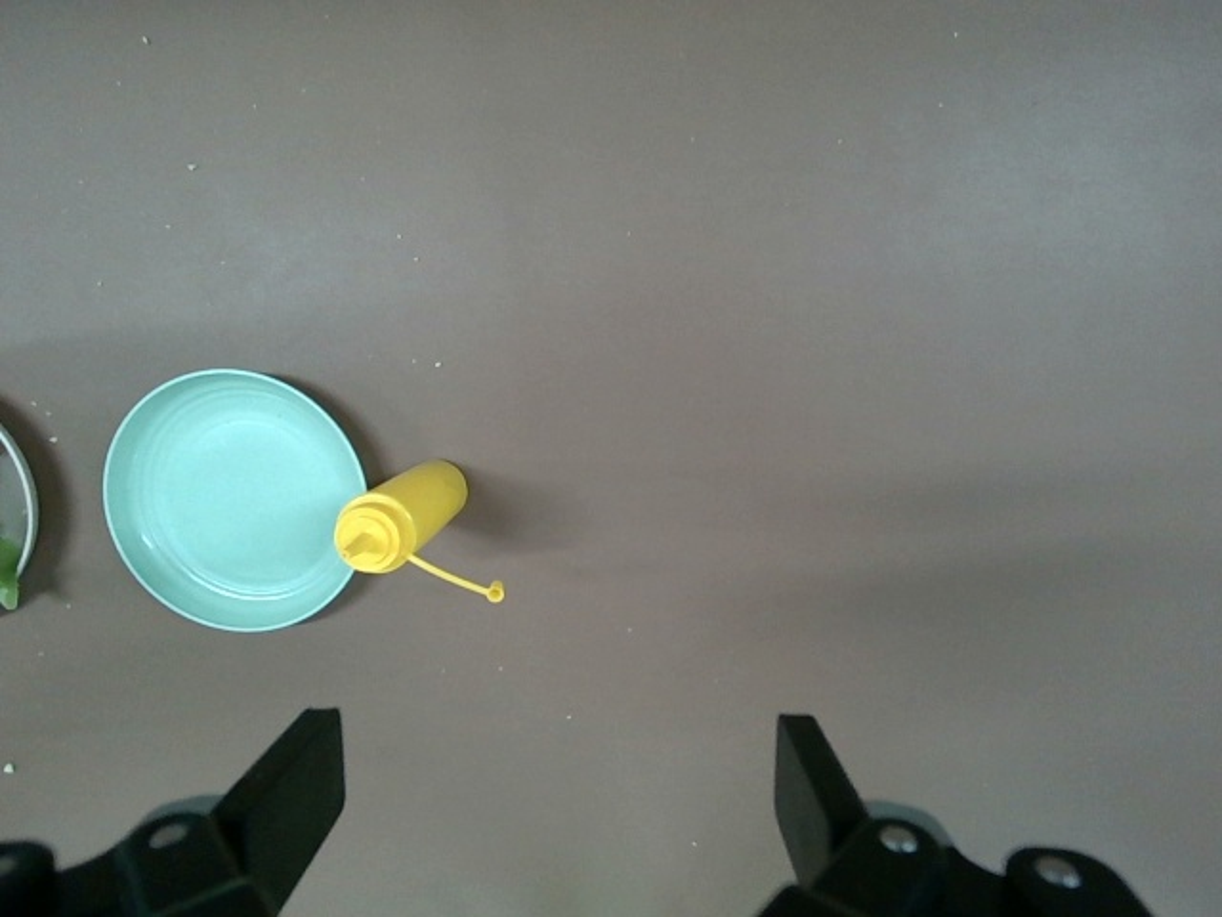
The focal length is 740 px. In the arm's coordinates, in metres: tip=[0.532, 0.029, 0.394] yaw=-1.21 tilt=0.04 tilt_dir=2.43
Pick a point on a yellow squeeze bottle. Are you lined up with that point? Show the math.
Yellow squeeze bottle: at (392, 520)
Going straight down, the gripper lands at: (613, 470)
Gap right in the picture ~ -0.121 m
Gap up in the picture ~ -0.006 m
Picture right, in the arm's axes = (cos(yaw), sin(yaw)) = (cos(-1.21), sin(-1.21)) = (0.353, -0.936)
Picture up, in the arm's axes = (-sin(yaw), cos(yaw)) = (0.936, 0.353)
Move = gap right * picture right + gap up * picture up = -0.121 * (0.353, -0.936) + (-0.006) * (0.936, 0.353) = (-0.048, 0.111) m
Target = tip + move = (0.532, 0.029) + (-0.048, 0.111) = (0.484, 0.140) m
Length of the move = sqrt((-0.048)**2 + 0.111**2) = 0.121 m
Lined up (within 0.02 m)? 0.121 >= 0.02, so no
